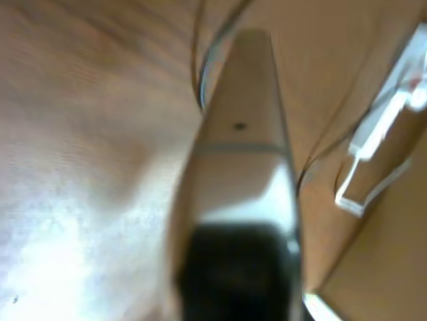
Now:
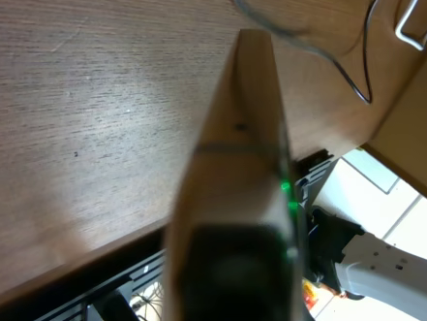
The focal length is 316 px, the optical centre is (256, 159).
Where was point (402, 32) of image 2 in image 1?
[343, 196]
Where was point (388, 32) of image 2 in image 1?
[329, 199]
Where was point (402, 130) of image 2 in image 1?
[350, 281]
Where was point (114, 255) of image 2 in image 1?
out of view
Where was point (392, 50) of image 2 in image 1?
[335, 211]
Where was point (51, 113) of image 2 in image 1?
[8, 262]
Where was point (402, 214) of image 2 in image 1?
out of view
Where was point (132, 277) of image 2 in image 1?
out of view
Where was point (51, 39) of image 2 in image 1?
[32, 206]
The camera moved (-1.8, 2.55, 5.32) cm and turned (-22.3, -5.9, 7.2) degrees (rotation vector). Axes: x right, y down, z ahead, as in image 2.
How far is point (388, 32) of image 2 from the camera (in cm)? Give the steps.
Match in image 1: (329, 199)
Lens distortion: small
Corrected for the turn = (329, 199) rotated by (22.3, 5.9, -7.2) degrees = (364, 61)
Shift in y = 61 - 32 = 29 px
Pixels from centre = 61 - 159 = -98 px
Depth = (focal length * move down - pixels from centre * move ahead) / shift = (316 * 2.55 - (-98) * 5.32) / 29 = (805.8 - (-521.36)) / 29 = 1327.16 / 29 = 45.8 cm
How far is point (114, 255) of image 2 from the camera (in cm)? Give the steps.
Match in image 1: out of view, so can't triangulate
Depth ≈ 30.3 cm
